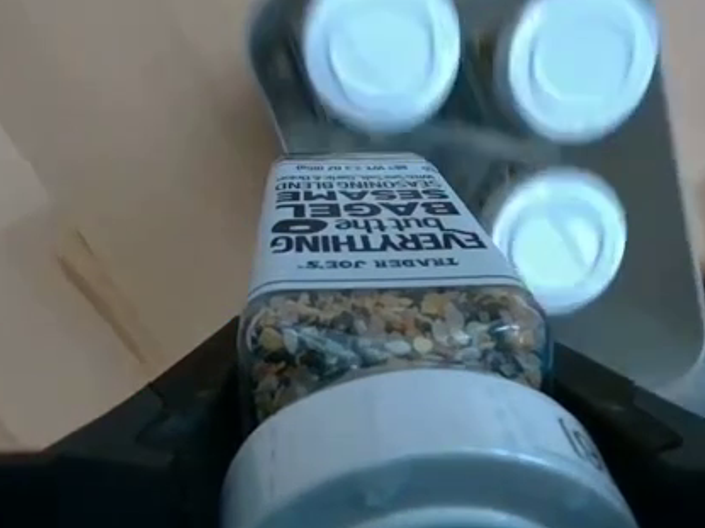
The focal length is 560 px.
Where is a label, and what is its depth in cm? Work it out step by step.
Location: (369, 223)
Edge pixels: (260, 229), (475, 217)
Size in pixels = sqrt((475 - 260)^2 + (229 - 217)^2) = 215 px
Actual size ≈ 3.9 cm
Distance from the camera = focal length * actual size / size in pixels = 560 * 3.9 / 215 = 10.2 cm
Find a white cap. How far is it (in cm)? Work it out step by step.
Location: (381, 28)
Edge pixels: (303, 42), (459, 42)
Size in pixels = 459 - 303 = 156 px
Actual size ≈ 4.5 cm
Distance from the camera = focal length * actual size / size in pixels = 560 * 4.5 / 156 = 16.2 cm
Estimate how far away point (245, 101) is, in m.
0.271
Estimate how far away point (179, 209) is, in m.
0.282
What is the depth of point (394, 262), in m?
0.085
